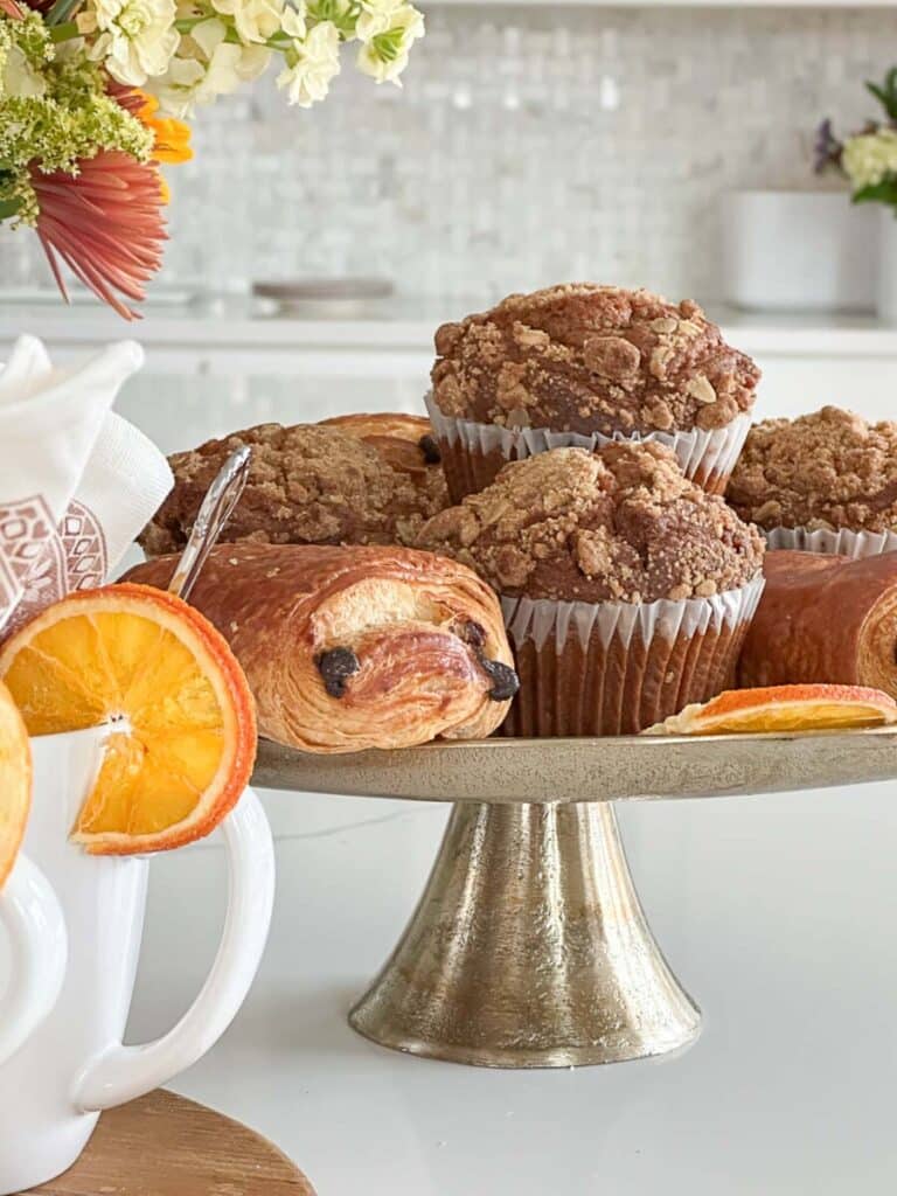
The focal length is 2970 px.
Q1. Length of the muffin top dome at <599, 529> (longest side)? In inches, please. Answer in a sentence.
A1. The physical length of the muffin top dome at <599, 529> comes to roughly 3.5 inches.

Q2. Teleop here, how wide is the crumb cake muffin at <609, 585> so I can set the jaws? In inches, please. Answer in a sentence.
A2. A grasp on the crumb cake muffin at <609, 585> requires a jaw opening of about 3.2 inches.

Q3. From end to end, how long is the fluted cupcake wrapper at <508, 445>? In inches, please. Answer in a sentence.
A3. At its longest, the fluted cupcake wrapper at <508, 445> measures roughly 3.4 inches.

